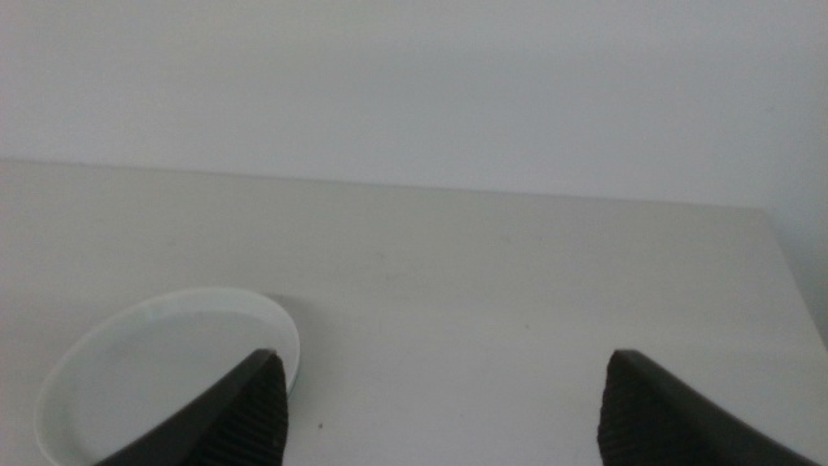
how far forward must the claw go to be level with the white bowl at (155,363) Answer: 304 millimeters
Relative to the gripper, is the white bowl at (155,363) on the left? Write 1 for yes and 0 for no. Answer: 1
